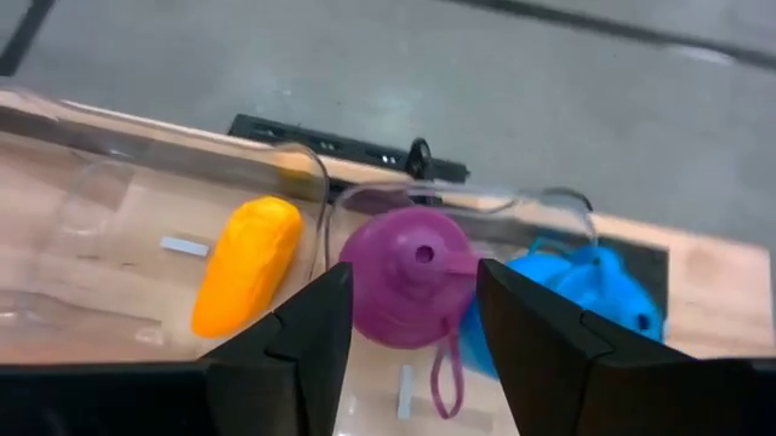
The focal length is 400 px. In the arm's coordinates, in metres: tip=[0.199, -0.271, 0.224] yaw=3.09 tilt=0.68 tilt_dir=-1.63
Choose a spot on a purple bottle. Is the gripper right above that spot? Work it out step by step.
Purple bottle: at (410, 277)
Spot straight below the gripper: (414, 294)
Offset right in the image ≈ -0.001 m
Offset up in the image ≈ 0.006 m
Image right, in the arm's axes = (cos(yaw), sin(yaw)) = (cos(3.09), sin(3.09)) = (-0.999, 0.052)
Image up, in the arm's axes = (-sin(yaw), cos(yaw)) = (-0.052, -0.999)
Move = offset right × image right + offset up × image up = -0.001 × (-0.999, 0.052) + 0.006 × (-0.052, -0.999) = (0.001, -0.006) m
Goal = tip + move = (0.199, -0.271) + (0.001, -0.006) = (0.200, -0.277) m
Distance to move = √(0.001² + (-0.006)²) = 0.006 m
Lined up (within 0.02 m)? 0.006 < 0.02, so yes
